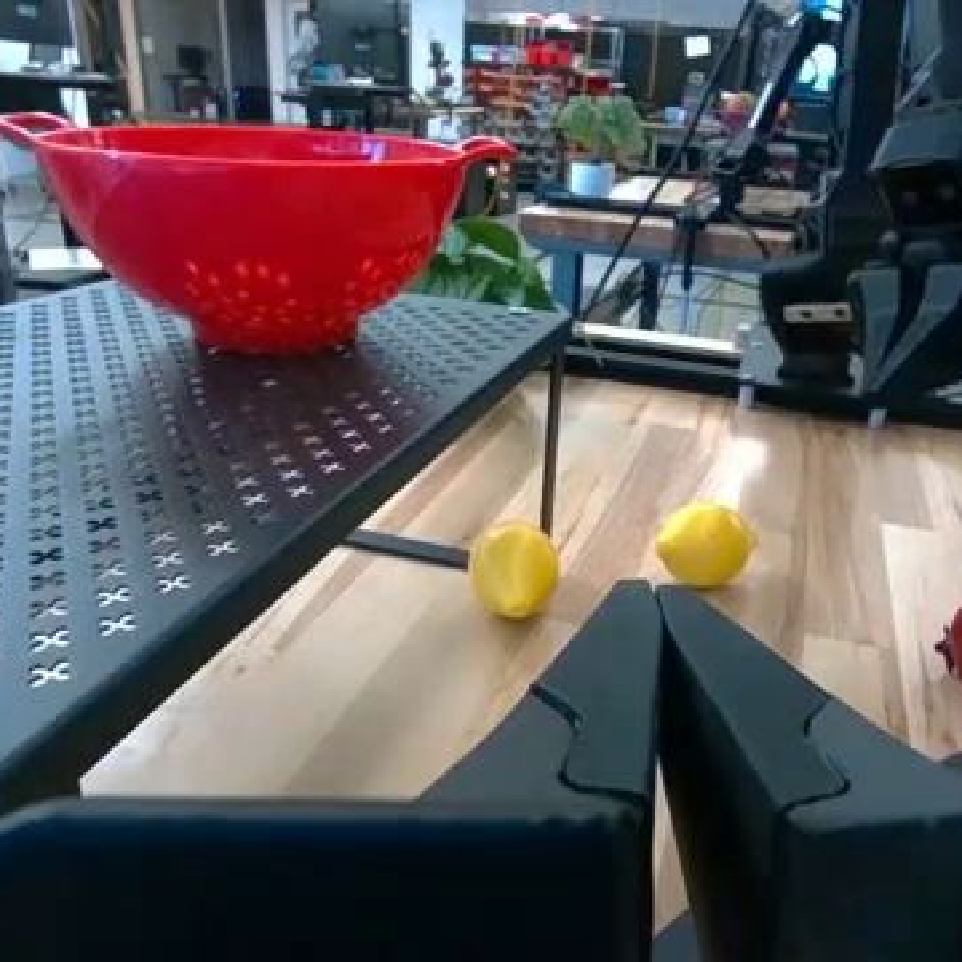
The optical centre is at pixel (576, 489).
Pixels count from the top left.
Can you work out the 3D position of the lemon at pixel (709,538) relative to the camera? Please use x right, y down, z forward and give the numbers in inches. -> (2.7, 1.0, 17.8)
